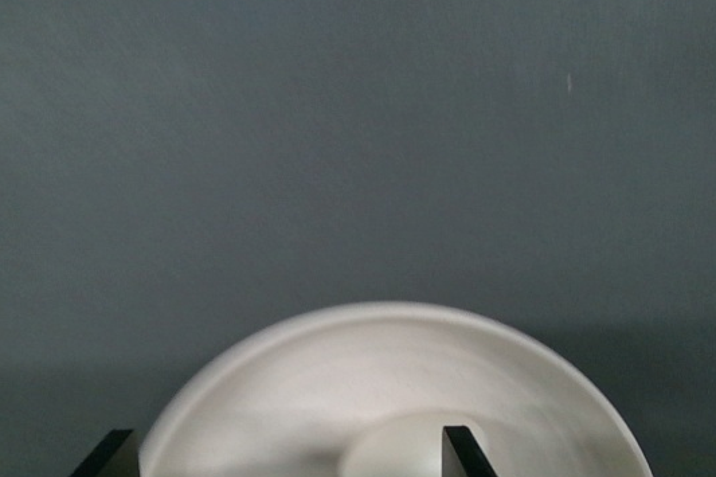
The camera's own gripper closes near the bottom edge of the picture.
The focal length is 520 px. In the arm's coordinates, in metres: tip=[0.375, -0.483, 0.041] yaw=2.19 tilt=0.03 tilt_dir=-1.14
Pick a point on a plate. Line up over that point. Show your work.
Plate: at (280, 407)
Going straight down, the gripper lands at: (302, 413)
Error right in the picture ~ -0.008 m
Error up in the picture ~ 0.002 m
Picture right, in the arm's axes = (cos(yaw), sin(yaw)) = (cos(2.19), sin(2.19)) = (-0.580, 0.814)
Picture up, in the arm's axes = (-sin(yaw), cos(yaw)) = (-0.814, -0.580)
Move = error right * picture right + error up * picture up = -0.008 * (-0.580, 0.814) + 0.002 * (-0.814, -0.580) = (0.003, -0.008) m
New position = tip + move = (0.375, -0.483) + (0.003, -0.008) = (0.378, -0.491) m
Distance to move = sqrt(0.003**2 + (-0.008)**2) = 0.009 m
Lined up before moving (within 0.02 m)? 0.009 < 0.02, so yes
